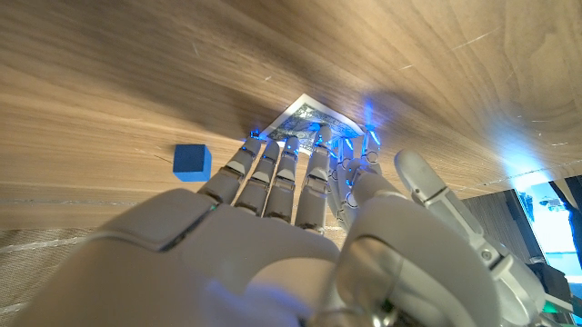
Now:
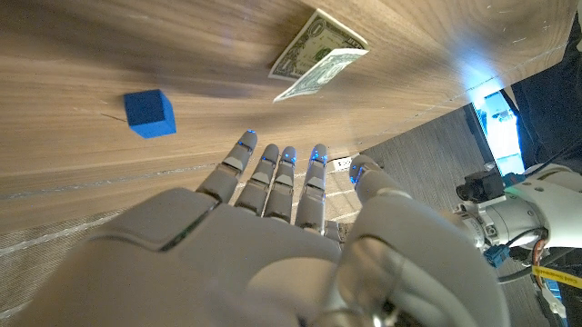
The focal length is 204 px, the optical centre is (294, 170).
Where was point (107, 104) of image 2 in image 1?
[161, 149]
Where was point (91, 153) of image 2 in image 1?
[136, 180]
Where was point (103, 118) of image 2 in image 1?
[154, 158]
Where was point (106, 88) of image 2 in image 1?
[164, 139]
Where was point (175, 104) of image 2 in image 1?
[214, 155]
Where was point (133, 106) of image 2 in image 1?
[180, 154]
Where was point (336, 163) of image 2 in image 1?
hidden
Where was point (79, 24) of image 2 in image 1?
[160, 99]
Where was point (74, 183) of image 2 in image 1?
[113, 201]
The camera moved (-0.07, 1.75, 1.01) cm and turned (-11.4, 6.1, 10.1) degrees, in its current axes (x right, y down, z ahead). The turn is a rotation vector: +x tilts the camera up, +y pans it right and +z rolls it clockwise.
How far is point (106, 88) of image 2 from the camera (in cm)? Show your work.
In image 1: (164, 139)
Lens distortion: small, but non-square pixels can throw off triangulation
Depth by eye ≈ 13.9 cm
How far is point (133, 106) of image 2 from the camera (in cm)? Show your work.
In image 1: (180, 154)
Lens distortion: small
With the camera's turn undone = (180, 154) rotated by (11.4, -6.1, -10.1) degrees = (141, 134)
Parallax in y = 134 − 106 = 28 px
Pixels from centre = 134 − 170 = -36 px
Depth = (focal length × move down − pixels from centre × move ahead) ÷ parallax = (204 × 1.75 − (-36) × 1.01) ÷ 28 = (357 − (-36.36)) ÷ 28 = 393.36 ÷ 28 = 14.0 cm
